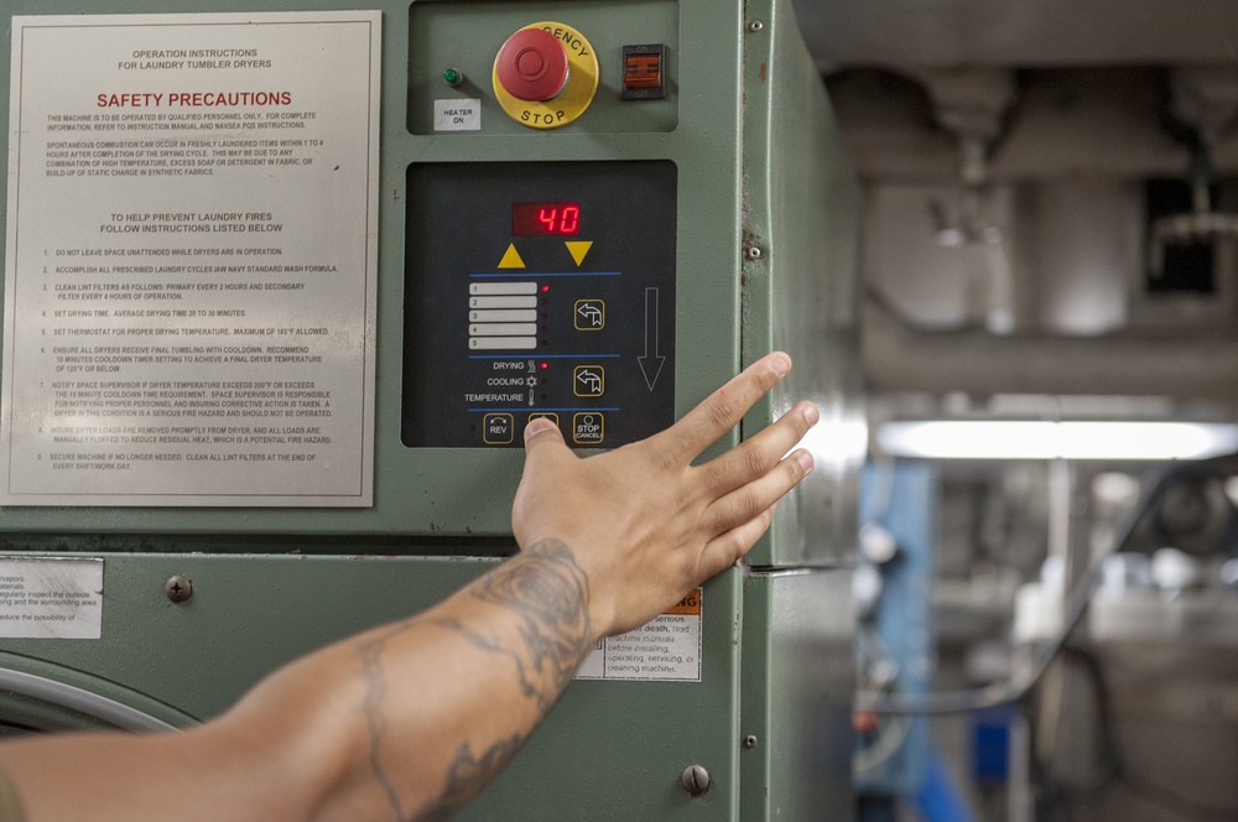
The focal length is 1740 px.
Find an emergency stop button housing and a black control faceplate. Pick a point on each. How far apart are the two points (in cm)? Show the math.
Emergency stop button housing: pixel (545, 74), depth ≈ 95.4 cm
Black control faceplate: pixel (537, 302), depth ≈ 96.8 cm
Difference in the image plane ≈ 12.4 cm
Depth difference = 96.8 − 95.4 = 1.4 cm
Distance = √(difference in the image plane² + depth difference²) = √(12.4² + 1.4²) = 12.5 cm
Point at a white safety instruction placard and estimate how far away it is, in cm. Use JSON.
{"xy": [653, 649], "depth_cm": 94.9}
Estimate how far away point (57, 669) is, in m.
0.981
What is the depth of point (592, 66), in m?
0.968
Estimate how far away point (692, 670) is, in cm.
94.8
